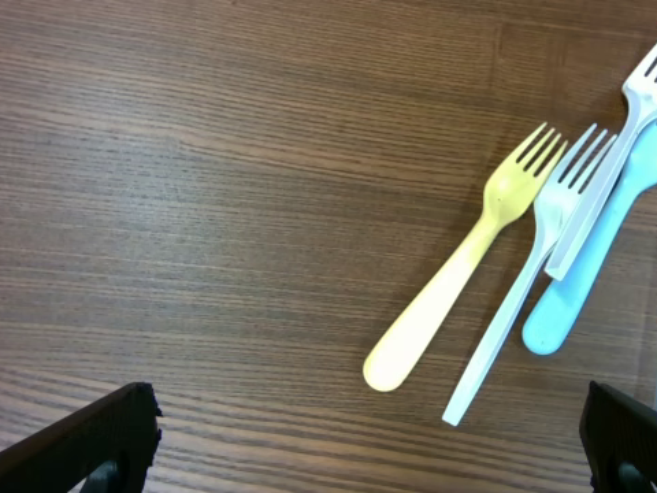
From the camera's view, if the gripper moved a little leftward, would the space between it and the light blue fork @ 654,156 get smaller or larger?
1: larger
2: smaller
1
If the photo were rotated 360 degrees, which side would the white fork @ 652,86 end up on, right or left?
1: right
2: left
1
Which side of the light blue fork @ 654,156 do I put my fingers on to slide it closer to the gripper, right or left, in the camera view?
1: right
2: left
1
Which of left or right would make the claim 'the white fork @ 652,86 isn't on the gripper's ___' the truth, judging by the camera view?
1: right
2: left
2
